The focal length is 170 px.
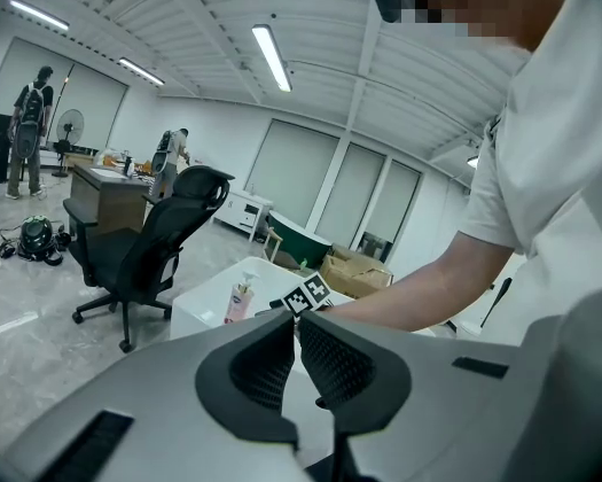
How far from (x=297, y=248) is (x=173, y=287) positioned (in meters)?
1.907

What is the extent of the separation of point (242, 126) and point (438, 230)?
4.792 meters

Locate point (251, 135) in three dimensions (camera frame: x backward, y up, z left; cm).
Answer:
(-332.5, 229.5, 107.8)

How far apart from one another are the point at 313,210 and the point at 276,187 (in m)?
0.925

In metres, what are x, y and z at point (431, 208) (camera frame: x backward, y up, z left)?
(-3.020, 0.631, -2.664)

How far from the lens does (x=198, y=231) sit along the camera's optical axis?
2.631 metres

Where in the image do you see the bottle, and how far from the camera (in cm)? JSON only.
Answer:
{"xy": [236, 296], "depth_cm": 49.8}

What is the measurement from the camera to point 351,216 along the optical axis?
11.257 feet

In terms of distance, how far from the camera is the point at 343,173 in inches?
129.51

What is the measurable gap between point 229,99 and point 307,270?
13.436ft

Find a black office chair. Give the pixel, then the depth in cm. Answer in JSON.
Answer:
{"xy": [148, 255], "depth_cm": 62.0}

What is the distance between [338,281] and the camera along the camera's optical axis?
205.2cm

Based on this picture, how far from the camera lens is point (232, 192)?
3029 mm

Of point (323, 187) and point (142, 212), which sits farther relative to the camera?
point (323, 187)

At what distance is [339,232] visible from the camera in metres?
3.527

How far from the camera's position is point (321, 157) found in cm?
329.1

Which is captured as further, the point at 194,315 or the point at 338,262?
the point at 338,262

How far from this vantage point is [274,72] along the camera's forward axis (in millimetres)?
1656

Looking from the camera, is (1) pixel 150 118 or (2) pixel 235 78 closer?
(2) pixel 235 78
